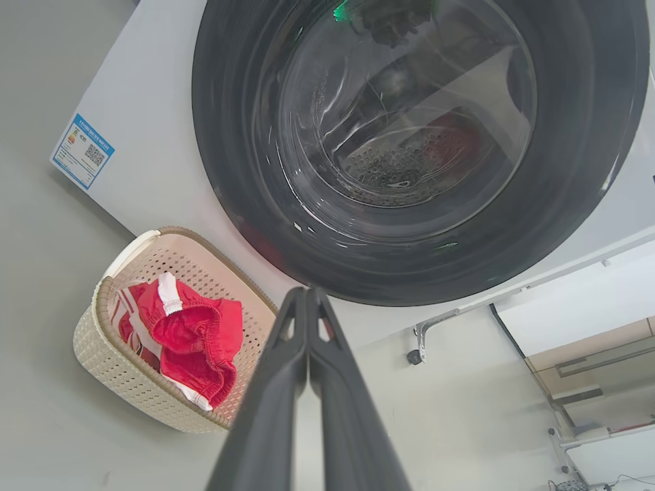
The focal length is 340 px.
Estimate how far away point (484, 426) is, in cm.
143.1
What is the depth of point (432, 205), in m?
0.434
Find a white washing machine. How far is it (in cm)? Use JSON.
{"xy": [417, 152], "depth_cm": 41.7}
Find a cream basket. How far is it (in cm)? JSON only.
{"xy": [168, 249], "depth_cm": 47.4}
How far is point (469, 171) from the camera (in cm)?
40.2
